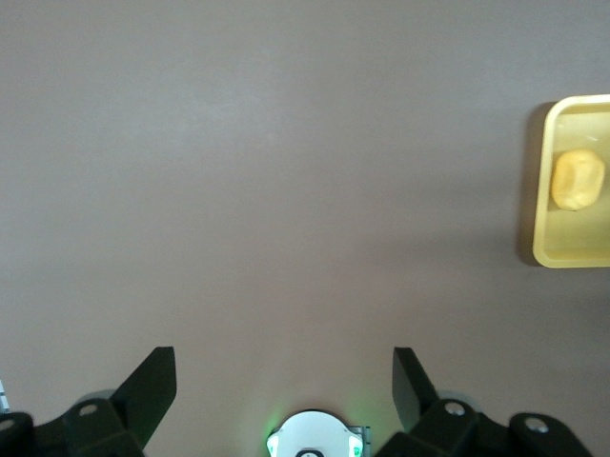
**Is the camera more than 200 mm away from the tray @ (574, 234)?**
yes

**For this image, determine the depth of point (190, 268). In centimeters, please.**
66 cm

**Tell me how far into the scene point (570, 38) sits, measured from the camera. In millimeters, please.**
530 mm

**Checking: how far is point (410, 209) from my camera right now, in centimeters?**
61 cm

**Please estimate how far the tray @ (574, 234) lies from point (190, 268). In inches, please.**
26 in

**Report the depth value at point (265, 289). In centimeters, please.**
66 cm

